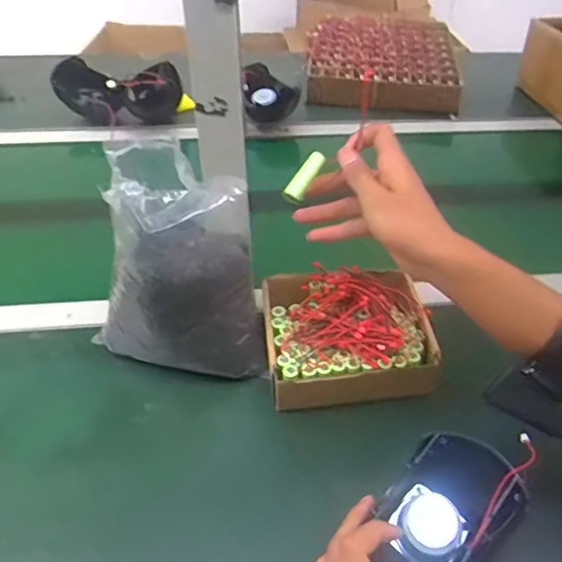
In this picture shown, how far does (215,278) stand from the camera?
519mm

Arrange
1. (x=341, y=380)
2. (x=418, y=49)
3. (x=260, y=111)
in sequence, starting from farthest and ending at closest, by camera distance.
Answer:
(x=418, y=49) → (x=260, y=111) → (x=341, y=380)

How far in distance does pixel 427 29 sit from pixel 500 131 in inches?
15.32

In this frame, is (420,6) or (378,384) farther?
(420,6)

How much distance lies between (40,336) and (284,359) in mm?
281

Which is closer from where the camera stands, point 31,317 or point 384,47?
point 31,317

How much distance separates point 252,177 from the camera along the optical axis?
1073mm

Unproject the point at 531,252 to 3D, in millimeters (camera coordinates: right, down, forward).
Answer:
(462, -52, 1019)

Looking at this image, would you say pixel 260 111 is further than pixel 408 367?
Yes

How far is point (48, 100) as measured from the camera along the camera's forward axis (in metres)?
1.076

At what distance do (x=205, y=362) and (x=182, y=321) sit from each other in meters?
0.058

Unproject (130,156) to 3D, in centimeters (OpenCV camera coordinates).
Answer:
(-13.8, -11.5, 53.1)

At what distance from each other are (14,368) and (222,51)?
0.390 metres

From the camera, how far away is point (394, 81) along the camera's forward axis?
1040 mm

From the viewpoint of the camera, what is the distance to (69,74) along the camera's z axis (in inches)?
40.84

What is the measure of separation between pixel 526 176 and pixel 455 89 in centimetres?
20.7

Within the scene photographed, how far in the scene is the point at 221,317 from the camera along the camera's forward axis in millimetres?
545

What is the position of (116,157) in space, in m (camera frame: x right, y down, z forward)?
(-0.149, -0.113, 0.526)

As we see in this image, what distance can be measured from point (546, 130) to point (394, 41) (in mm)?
425

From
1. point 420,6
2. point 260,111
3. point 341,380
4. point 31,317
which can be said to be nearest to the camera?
point 341,380

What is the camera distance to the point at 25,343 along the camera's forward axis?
636mm

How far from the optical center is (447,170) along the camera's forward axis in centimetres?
109.2

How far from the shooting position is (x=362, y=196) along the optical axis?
465mm
